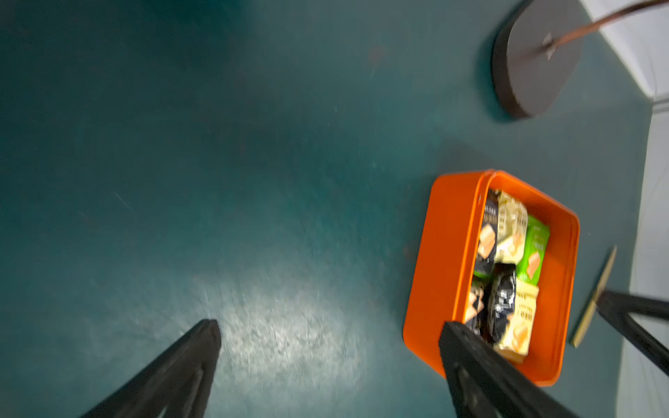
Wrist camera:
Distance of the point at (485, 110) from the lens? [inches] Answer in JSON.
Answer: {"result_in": 11}
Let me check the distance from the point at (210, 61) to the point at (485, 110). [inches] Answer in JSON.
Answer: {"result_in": 12}
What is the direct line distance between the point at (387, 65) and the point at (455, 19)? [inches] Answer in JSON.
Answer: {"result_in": 5}
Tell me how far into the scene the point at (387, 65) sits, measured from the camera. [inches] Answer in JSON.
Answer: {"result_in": 9}
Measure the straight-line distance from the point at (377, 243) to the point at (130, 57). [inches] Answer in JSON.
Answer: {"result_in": 9}
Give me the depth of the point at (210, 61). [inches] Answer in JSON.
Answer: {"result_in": 6}
